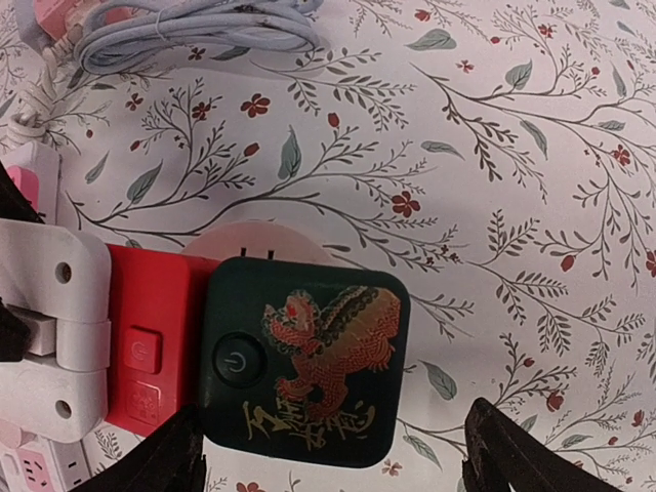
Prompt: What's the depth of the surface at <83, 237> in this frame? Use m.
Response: 0.079 metres

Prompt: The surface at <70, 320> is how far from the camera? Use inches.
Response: 3.0 inches

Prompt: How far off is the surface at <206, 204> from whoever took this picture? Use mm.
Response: 188 millimetres

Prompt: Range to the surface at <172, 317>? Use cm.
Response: 9.0 centimetres

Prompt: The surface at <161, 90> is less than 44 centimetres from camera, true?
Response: yep

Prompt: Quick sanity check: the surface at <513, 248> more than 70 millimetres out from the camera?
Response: yep

